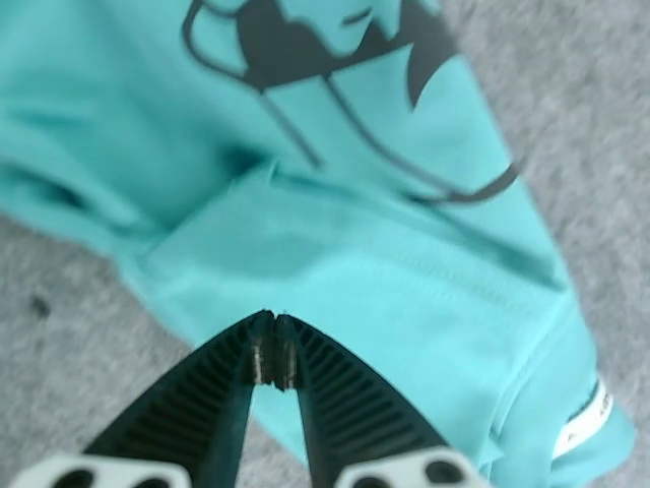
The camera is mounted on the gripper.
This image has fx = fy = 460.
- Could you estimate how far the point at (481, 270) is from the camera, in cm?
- 14.2 cm
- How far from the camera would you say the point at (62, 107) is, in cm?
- 13.0 cm
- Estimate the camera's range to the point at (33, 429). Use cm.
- 15.5 cm
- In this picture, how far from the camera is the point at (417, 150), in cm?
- 14.3 cm
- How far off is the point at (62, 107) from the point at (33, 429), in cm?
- 10.6 cm
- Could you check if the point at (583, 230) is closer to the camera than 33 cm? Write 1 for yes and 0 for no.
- 1
